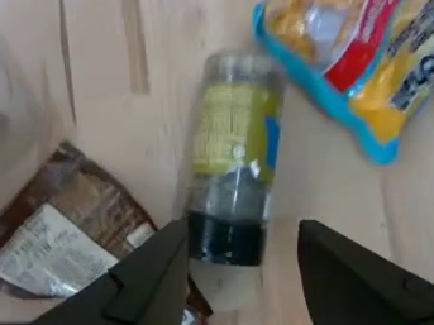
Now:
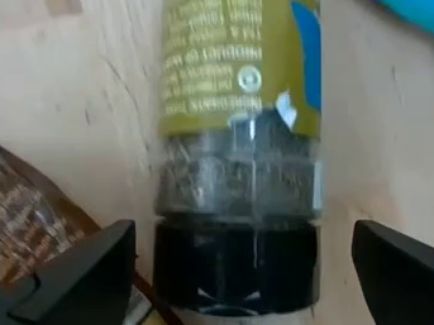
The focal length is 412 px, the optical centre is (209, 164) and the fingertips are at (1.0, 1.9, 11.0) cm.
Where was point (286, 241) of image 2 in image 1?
[247, 231]
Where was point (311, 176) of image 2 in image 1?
[264, 201]
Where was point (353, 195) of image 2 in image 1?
[292, 215]
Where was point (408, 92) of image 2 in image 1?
[331, 160]
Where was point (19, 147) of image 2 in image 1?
[107, 165]
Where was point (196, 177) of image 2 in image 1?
[207, 196]
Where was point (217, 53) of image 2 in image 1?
[224, 137]
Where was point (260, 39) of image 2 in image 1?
[246, 133]
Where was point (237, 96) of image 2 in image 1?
[232, 159]
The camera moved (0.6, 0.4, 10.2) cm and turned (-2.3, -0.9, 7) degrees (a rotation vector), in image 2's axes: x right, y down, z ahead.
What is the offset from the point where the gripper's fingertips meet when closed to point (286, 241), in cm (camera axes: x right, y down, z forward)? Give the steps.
Same point in image 1: (247, 231)
Lens distortion: small
Without the rotation = (247, 231) rotated by (2.3, 0.9, -7) degrees = (260, 209)
Parallax in y = 209 - 241 = -32 px
Pixels from centre = 209 - 164 = 45 px
Depth = (focal length * move down - pixels from centre * move ahead) / parallax = (412 * 0.4 - 45 * 10.2) / (-32) = (164.8 - 459) / (-32) = -294.2 / (-32) = 9.2 cm
Right of the camera = (x - centre x) * depth / focal length = (286 - 209) * 9.2 / 412 = 1.7 cm
Down from the camera = (y - centre y) * depth / focal length = (241 - 164) * 9.2 / 412 = 1.7 cm
From the fingertips = (right, down, depth) - fingertips = (1.7, 1.7, 9.2) - (1.0, 1.9, 11.0) = (0.7, -0.2, -1.8) cm
Between the fingers? yes
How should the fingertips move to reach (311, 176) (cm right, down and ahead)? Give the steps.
Same point in image 1: (264, 201)
Lens distortion: small, but the parallax is too slight for a reliable depth
Depth by eye: about 9.9 cm
Right of the camera = (x - centre x) * depth / focal length = (311 - 209) * 9.9 / 412 = 2.5 cm
Down from the camera = (y - centre y) * depth / focal length = (176 - 164) * 9.9 / 412 = 0.3 cm
From the fingertips = (right, down, depth) - fingertips = (2.5, 0.3, 9.9) - (1.0, 1.9, 11.0) = (1.5, -1.6, -1.1) cm
Between the fingers? no
